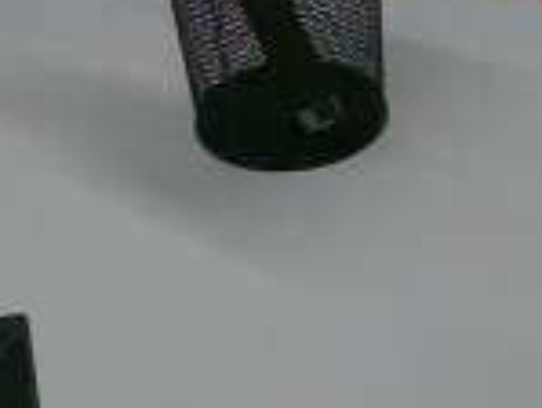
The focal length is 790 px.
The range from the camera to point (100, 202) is 314 mm.
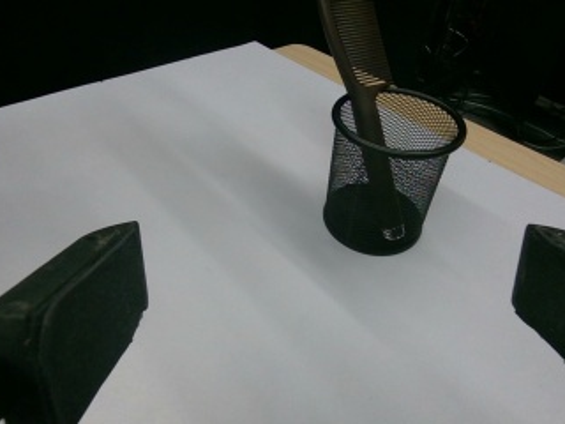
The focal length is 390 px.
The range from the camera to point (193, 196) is 337 mm.
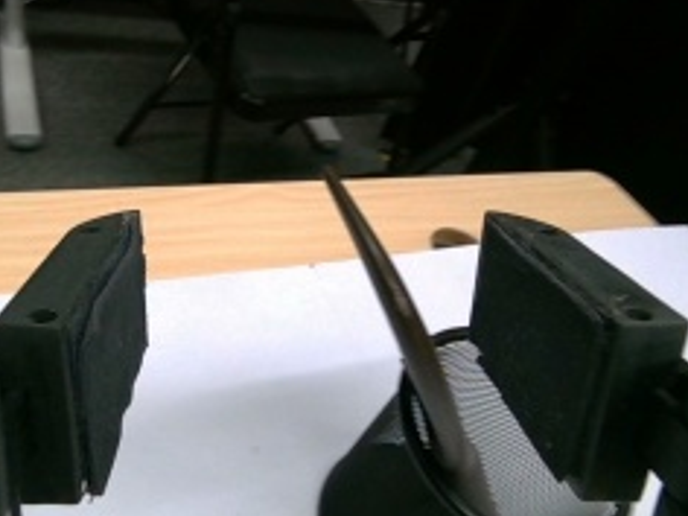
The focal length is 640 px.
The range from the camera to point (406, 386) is 230 mm.
